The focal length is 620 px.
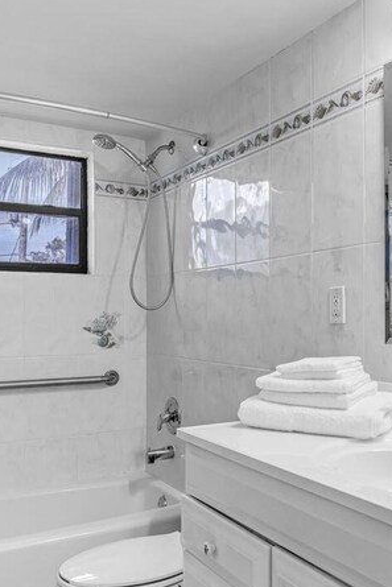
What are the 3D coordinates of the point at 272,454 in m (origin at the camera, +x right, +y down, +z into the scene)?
(0.15, 0.31, 1.18)

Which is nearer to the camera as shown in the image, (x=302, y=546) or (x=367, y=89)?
(x=302, y=546)

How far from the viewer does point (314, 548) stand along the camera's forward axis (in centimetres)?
100

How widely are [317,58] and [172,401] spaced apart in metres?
1.54

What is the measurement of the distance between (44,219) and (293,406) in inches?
77.4

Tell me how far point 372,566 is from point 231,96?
199cm

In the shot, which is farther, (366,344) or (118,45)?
(118,45)

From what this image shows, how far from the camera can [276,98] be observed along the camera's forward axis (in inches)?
85.7

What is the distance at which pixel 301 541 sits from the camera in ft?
3.41

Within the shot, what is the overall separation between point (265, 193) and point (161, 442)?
140 cm

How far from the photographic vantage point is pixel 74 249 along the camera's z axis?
3.11m

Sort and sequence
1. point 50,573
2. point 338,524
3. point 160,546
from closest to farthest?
point 338,524, point 160,546, point 50,573

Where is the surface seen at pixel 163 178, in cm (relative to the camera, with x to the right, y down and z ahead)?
(-15, -54, 303)

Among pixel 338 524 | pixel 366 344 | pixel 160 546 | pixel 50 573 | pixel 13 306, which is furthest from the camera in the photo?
pixel 13 306

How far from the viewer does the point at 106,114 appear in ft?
7.92

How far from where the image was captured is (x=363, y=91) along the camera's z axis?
1.75m

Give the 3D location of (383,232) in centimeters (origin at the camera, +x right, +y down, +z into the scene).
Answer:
(52, -16, 167)

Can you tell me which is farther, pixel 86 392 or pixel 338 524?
pixel 86 392

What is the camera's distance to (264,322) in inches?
86.3

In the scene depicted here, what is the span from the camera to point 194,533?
55.2 inches

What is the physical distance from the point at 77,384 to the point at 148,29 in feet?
5.32

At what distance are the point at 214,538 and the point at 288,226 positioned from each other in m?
1.10

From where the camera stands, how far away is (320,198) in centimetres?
192
